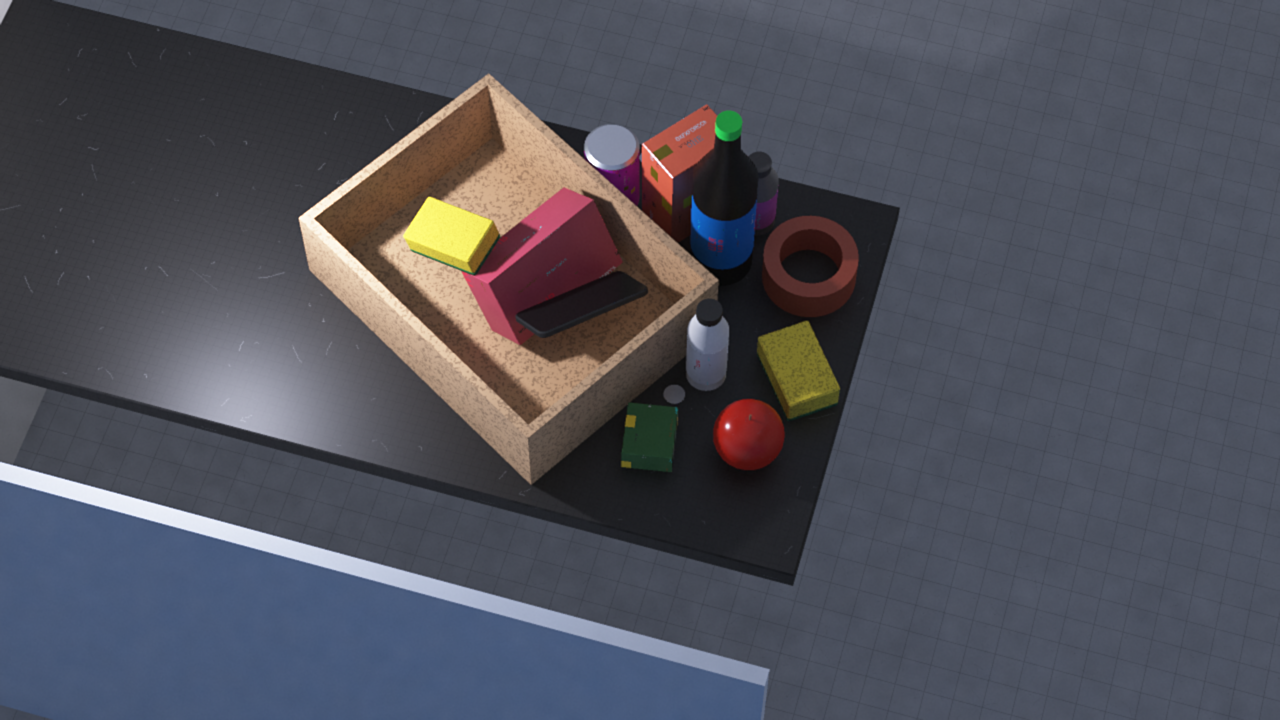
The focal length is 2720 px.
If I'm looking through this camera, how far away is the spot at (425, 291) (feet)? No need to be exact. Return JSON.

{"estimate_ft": 11}

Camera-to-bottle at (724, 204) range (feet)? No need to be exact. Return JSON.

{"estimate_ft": 10}

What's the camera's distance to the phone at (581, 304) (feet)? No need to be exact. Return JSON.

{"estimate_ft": 10}

